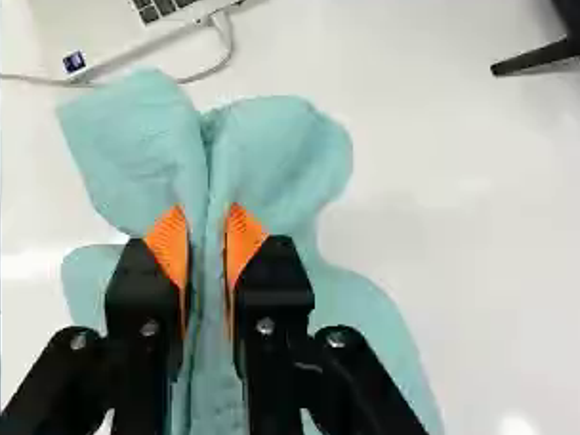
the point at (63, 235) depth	35.7cm.
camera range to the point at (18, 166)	36.4cm.
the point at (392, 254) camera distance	38.1cm.
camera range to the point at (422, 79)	41.4cm.
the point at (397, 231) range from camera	38.5cm.
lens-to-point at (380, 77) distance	41.1cm.
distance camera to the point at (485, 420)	36.6cm.
